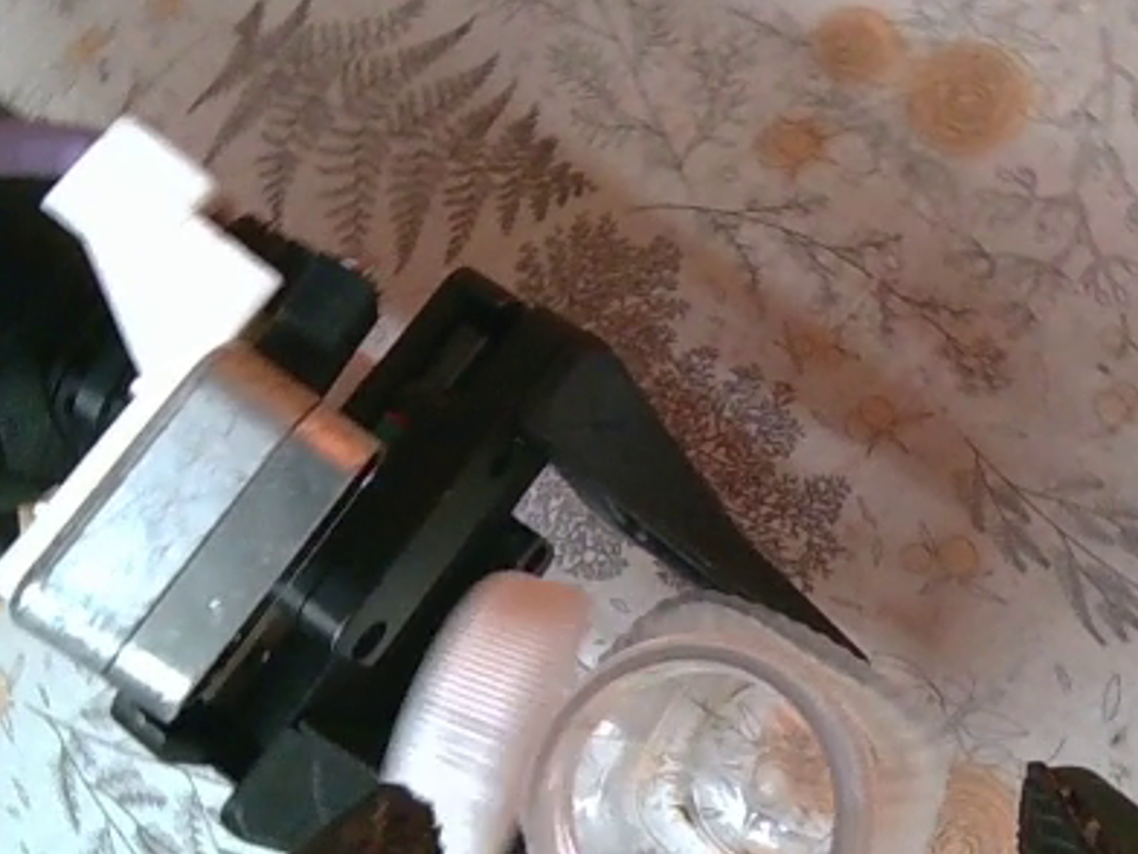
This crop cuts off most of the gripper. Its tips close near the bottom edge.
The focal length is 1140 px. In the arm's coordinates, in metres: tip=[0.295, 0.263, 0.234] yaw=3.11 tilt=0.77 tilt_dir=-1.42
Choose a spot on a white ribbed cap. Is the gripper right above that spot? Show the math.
White ribbed cap: pixel (471, 704)
Spot straight below the gripper: (871, 793)
Error right in the picture: about -0.034 m
Error up in the picture: about 0.013 m
Picture right, in the arm's axes = (cos(yaw), sin(yaw)) = (cos(3.11), sin(3.11)) = (-1.000, 0.032)
Picture up, in the arm's axes = (-sin(yaw), cos(yaw)) = (-0.032, -1.000)
Move = error right * picture right + error up * picture up = -0.034 * (-1.000, 0.032) + 0.013 * (-0.032, -1.000) = (0.034, -0.014) m
New position = tip + move = (0.295, 0.263) + (0.034, -0.014) = (0.329, 0.249) m
Distance to move = sqrt(0.034^2 + (-0.014)^2) = 0.037 m
Lined up (within 0.02 m)? 0.037 >= 0.02, so no
